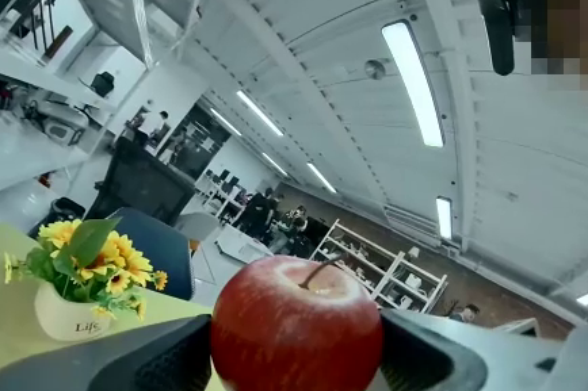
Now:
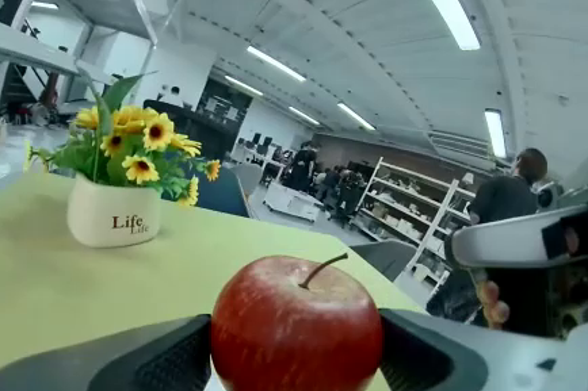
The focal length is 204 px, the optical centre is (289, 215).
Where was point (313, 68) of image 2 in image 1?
[293, 125]
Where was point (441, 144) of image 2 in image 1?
[393, 217]
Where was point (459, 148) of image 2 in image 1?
[410, 223]
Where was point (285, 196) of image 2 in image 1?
[238, 241]
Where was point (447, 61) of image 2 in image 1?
[411, 149]
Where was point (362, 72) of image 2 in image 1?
[335, 141]
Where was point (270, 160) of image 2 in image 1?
[232, 200]
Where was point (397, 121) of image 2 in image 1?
[358, 189]
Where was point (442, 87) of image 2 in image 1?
[403, 169]
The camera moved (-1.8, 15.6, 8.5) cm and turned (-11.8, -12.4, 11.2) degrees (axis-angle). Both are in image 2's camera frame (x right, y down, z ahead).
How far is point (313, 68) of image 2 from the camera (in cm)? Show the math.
In image 1: (293, 125)
Lens distortion: too large to triangulate
Depth by eye ~ 364.4 cm
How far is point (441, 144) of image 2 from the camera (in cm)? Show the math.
In image 1: (393, 217)
Lens distortion: too large to triangulate
Depth by eye ~ 363.2 cm
